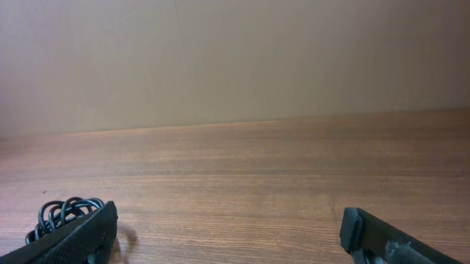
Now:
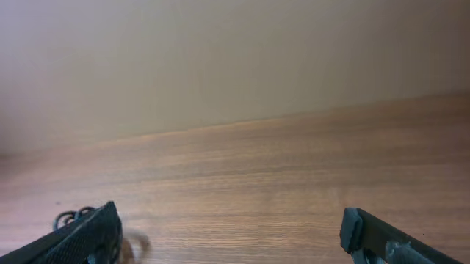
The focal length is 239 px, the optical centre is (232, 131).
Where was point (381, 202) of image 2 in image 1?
[370, 211]
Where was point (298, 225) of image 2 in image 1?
[288, 228]
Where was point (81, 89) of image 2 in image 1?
[75, 76]
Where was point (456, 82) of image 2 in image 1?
[447, 98]
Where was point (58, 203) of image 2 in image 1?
[43, 192]
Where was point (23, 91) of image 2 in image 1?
[14, 74]
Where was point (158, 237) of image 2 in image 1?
[147, 233]
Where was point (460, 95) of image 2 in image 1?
[450, 111]
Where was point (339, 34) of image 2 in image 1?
[339, 43]
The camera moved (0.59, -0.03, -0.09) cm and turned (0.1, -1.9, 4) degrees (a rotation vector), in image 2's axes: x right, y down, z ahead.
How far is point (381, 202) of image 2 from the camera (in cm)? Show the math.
Match in image 1: (370, 211)
Lens distortion: small
Without the rotation = (370, 211) rotated by (-0.1, 1.9, -4) degrees = (386, 203)
Disparity in x = 386 - 381 = 5 px, too small to triangulate
Estimated depth ~ 31.1 cm
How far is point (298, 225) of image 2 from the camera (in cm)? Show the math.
Match in image 1: (288, 228)
Lens distortion: small
Without the rotation = (288, 228) rotated by (-0.1, 1.9, -4) degrees = (303, 225)
Disparity in x = 303 - 298 = 5 px, too small to triangulate
Estimated depth ~ 30.9 cm
